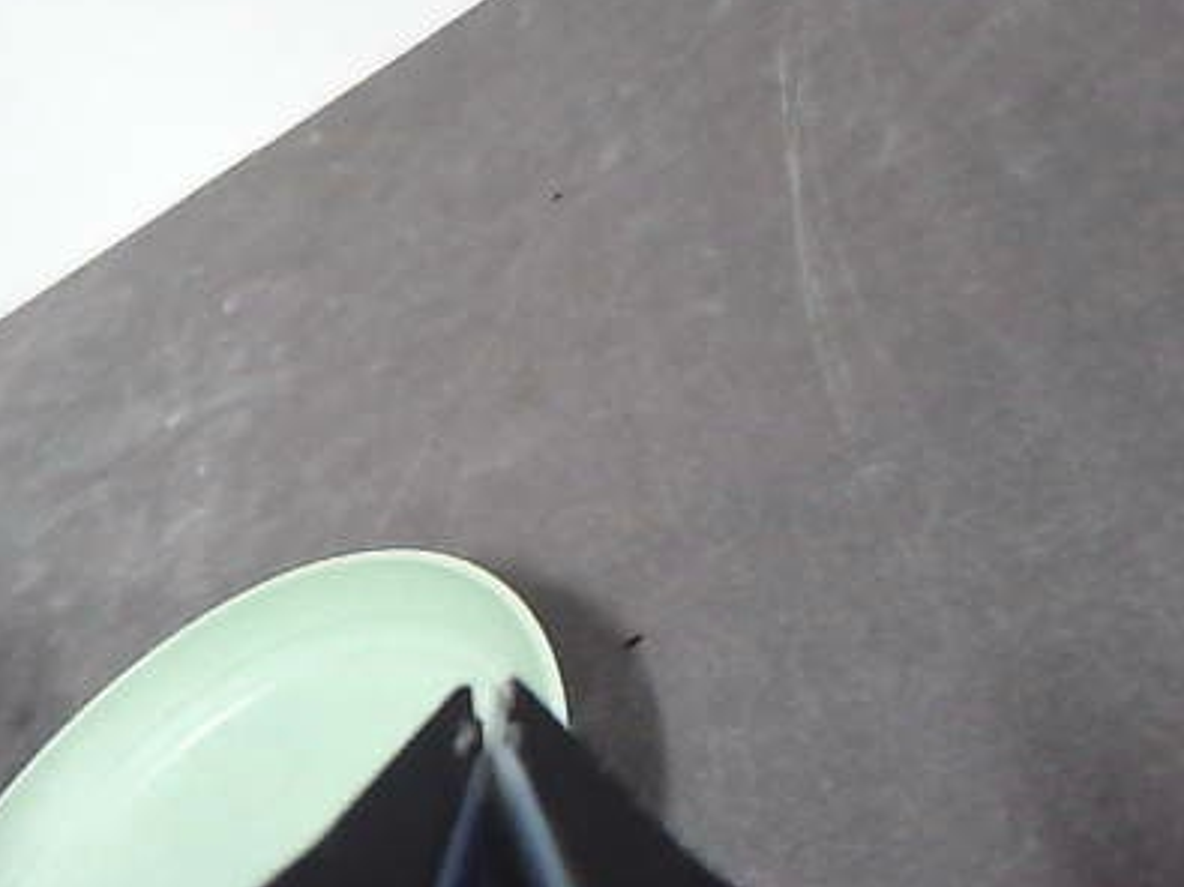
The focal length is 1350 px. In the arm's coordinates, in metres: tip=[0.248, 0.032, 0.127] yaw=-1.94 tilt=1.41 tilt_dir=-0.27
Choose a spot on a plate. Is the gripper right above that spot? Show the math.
Plate: pixel (232, 792)
Spot straight below the gripper: below the picture
Gap right in the picture ≈ -0.139 m
Gap up in the picture ≈ 0.150 m
Picture right, in the arm's axes = (cos(yaw), sin(yaw)) = (cos(-1.94), sin(-1.94)) = (-0.361, -0.933)
Picture up, in the arm's axes = (-sin(yaw), cos(yaw)) = (0.933, -0.361)
Move = gap right × picture right + gap up × picture up = -0.139 × (-0.361, -0.933) + 0.150 × (0.933, -0.361) = (0.190, 0.076) m
New position = tip + move = (0.248, 0.032) + (0.190, 0.076) = (0.438, 0.108) m
Distance to move = √(0.190² + 0.076²) = 0.205 m
Lined up (within 0.02 m)? 0.205 ≥ 0.02, so no
